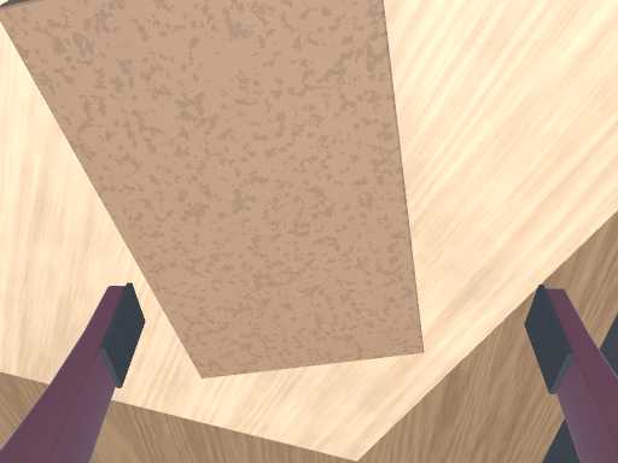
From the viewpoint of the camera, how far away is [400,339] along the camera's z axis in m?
0.27

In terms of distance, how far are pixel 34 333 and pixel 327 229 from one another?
286 mm

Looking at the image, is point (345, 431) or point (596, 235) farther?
point (345, 431)

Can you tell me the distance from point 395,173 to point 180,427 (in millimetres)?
370

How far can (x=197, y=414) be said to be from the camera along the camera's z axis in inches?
18.19

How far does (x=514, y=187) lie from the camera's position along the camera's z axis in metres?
0.31

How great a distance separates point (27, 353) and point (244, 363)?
0.741 ft

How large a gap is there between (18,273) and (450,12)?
317 millimetres

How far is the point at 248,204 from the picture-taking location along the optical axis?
0.22m

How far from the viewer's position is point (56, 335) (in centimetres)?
39.8

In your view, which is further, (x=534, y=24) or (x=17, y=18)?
(x=534, y=24)

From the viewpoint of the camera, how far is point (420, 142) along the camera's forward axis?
28.8cm

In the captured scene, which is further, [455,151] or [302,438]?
[302,438]

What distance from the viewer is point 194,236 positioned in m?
0.23

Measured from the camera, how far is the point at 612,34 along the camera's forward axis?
25.0cm

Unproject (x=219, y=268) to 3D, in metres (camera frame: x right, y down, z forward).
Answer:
(-0.042, 0.017, 0.244)

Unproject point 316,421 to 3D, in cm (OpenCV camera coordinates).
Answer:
(0.7, 17.0, 46.6)
